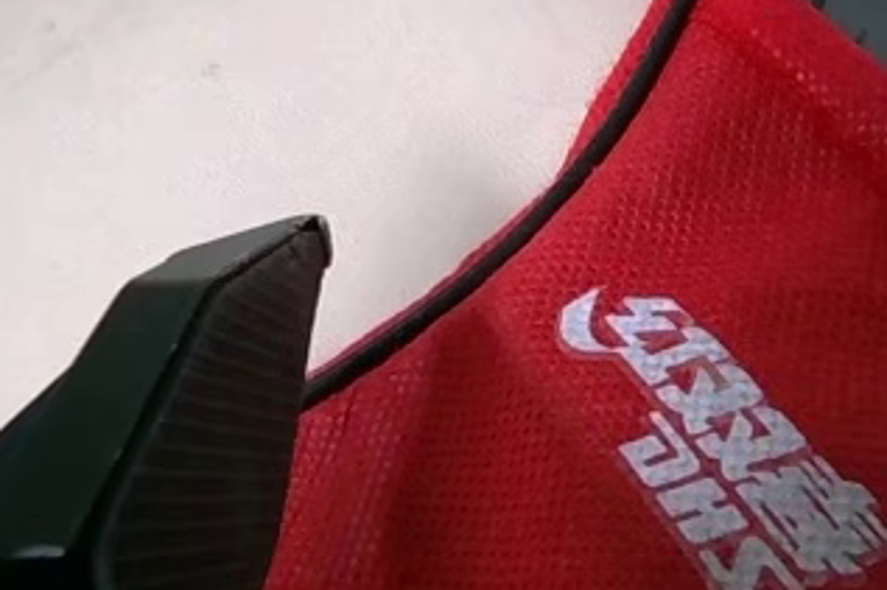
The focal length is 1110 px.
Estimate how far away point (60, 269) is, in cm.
16.4
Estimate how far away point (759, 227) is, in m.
0.11
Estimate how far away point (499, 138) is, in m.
0.15
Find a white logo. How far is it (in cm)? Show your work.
Pixel: (756, 504)
Opposite edges: (621, 307), (821, 580)
Size in the image = √((821 - 621)² + (580 - 307)²) = 338 px
Actual size ≈ 3.1 cm
Depth = focal length × actual size / size in the image = 1110 × 3.1 / 338 = 10.2 cm
